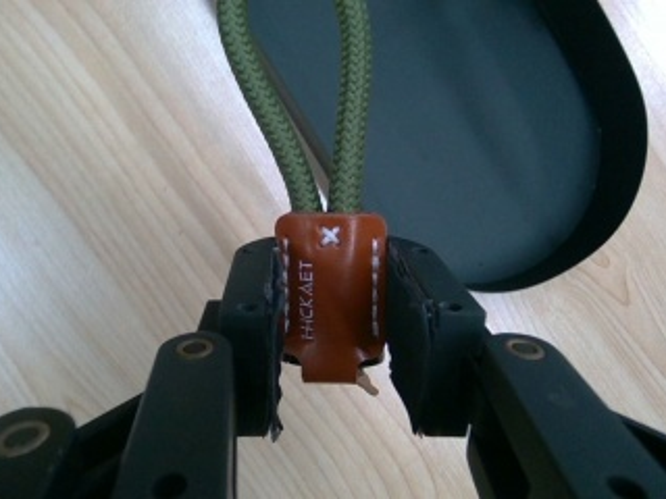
The camera depth at the surface at 535,296 is 0.264 metres.
The camera depth at the surface at 46,354 is 0.221 metres.
The camera depth at the surface at 612,389 is 0.272 metres.
The camera depth at the surface at 504,25 is 0.257 metres.
The camera depth at the surface at 217,287 is 0.235 metres.
The camera depth at the surface at 354,271 is 0.092 metres.
The segment joining the surface at 217,287 and the surface at 504,25 has a length of 0.212 metres.
The surface at 583,55 appears at a camera distance of 0.253 metres.
